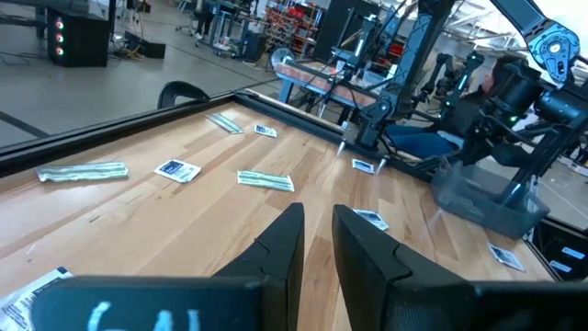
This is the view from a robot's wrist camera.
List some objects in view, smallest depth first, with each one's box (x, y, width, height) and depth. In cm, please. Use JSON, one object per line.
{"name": "white blue packet", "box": [154, 159, 47, 24], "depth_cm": 42.2}
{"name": "white blue packet", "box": [488, 244, 38, 28], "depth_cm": 52.5}
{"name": "clear plastic bin", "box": [431, 159, 119, 80], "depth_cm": 58.9}
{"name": "black chair", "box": [157, 81, 53, 28], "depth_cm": 64.3}
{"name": "white blue packet", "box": [254, 124, 23, 14], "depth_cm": 68.1}
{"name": "white blue packet", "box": [352, 159, 22, 16], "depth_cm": 68.8}
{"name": "black computer case", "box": [47, 8, 62, 59], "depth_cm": 317.0}

